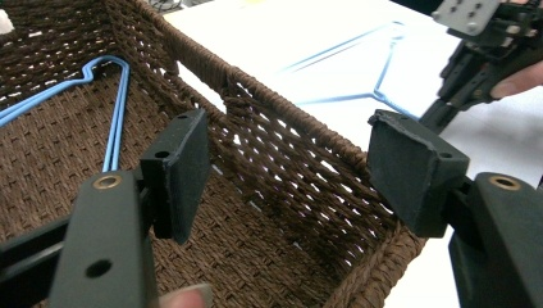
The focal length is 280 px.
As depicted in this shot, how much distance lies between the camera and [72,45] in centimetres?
31.4

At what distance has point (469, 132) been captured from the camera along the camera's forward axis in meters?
0.334

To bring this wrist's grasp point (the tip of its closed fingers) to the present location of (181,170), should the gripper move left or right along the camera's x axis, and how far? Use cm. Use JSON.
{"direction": "left", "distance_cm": 3.1}

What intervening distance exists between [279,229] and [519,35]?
0.819ft

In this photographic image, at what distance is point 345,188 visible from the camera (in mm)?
157

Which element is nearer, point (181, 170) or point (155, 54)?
point (181, 170)

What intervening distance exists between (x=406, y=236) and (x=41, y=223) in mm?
262

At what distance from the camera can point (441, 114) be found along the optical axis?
29.6 centimetres

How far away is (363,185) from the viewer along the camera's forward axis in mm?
145

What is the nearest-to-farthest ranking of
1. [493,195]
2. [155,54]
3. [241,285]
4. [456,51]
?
[493,195] < [241,285] < [155,54] < [456,51]

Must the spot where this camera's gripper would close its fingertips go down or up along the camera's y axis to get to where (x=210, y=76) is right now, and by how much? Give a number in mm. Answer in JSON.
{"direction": "up", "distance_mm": 54}

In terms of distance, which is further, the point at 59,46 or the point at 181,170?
the point at 59,46

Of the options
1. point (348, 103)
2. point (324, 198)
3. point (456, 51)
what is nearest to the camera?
point (324, 198)

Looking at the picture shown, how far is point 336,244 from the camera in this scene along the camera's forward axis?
0.185 meters

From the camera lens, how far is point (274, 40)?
0.440 meters

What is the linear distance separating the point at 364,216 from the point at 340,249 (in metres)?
0.043

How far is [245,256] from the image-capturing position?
216 mm

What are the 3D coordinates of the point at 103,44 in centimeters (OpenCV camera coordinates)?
(-20.4, -13.3, 33.5)

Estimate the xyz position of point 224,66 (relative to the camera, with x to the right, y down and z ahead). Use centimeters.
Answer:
(-3.3, -6.1, 19.4)

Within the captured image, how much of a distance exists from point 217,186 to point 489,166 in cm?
29.2

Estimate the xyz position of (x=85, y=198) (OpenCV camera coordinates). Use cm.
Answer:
(-4.6, 1.1, 6.8)

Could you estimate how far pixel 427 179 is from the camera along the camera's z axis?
80mm

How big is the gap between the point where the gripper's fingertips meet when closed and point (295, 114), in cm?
5.6

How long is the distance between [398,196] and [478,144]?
304 millimetres

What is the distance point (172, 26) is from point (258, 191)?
0.507 feet

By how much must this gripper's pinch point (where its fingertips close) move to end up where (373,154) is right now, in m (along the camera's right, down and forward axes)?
(0.036, 0.005, 0.004)

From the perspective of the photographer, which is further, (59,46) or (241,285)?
(59,46)
